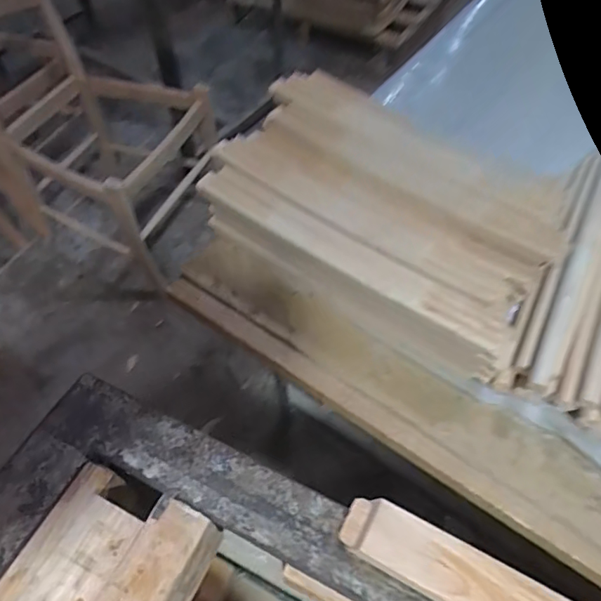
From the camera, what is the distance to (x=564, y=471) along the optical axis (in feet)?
1.648

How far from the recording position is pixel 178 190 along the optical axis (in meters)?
1.562

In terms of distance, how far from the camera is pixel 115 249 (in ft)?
4.947

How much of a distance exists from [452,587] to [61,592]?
0.984 ft

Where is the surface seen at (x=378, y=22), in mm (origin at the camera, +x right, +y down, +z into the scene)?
(336, -1204, 2164)

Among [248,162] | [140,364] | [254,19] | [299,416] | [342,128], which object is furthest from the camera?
[254,19]

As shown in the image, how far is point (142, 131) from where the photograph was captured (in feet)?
6.263

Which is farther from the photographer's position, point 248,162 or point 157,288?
point 157,288

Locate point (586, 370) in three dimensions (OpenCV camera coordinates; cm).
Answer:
(29.2, 7.1, 50.9)

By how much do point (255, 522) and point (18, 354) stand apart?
1.252m

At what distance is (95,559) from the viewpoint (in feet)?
1.312

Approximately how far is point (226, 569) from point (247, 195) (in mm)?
550

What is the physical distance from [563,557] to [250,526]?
0.975 feet

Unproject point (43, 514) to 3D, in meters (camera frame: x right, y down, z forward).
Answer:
(-0.219, 0.183, 0.427)

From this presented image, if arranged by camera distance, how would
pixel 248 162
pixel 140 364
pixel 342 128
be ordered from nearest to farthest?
1. pixel 248 162
2. pixel 342 128
3. pixel 140 364

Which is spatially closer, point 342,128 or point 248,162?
point 248,162

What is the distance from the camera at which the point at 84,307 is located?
4.854 ft

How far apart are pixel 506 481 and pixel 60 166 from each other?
1.289m

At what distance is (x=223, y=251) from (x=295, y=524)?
36.3 centimetres

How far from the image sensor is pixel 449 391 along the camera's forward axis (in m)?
0.551

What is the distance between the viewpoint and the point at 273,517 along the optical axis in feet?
1.391

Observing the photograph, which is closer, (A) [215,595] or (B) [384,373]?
(B) [384,373]

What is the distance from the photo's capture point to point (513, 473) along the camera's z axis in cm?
50.3
